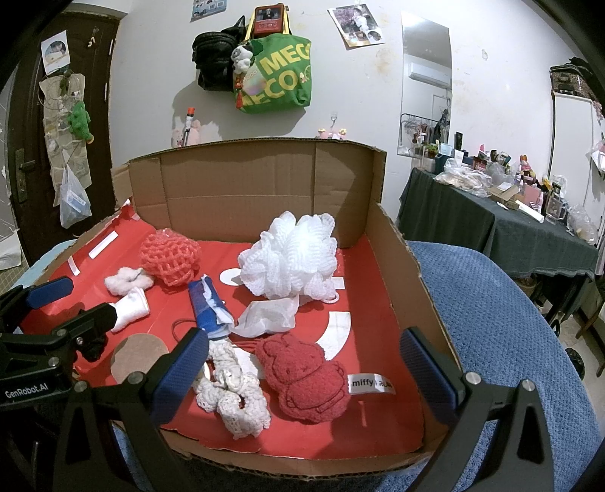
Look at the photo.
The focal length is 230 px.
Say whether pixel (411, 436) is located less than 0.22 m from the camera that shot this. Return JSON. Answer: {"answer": true}
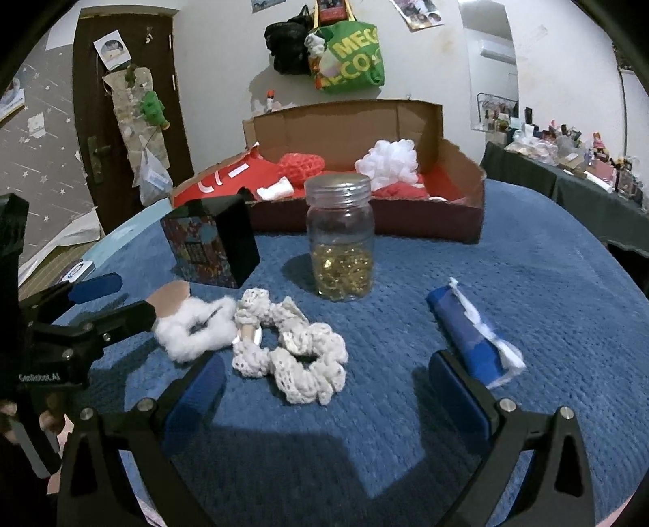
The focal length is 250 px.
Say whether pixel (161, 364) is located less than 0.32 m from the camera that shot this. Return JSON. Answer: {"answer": true}
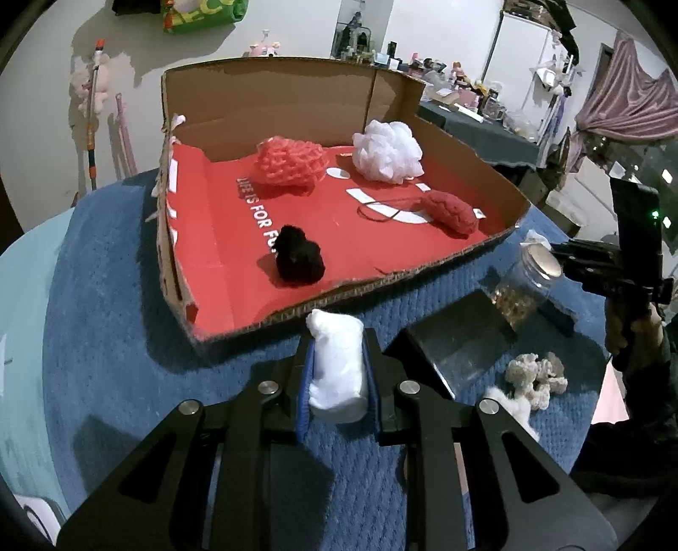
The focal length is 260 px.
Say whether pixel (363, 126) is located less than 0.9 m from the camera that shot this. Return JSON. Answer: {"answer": true}
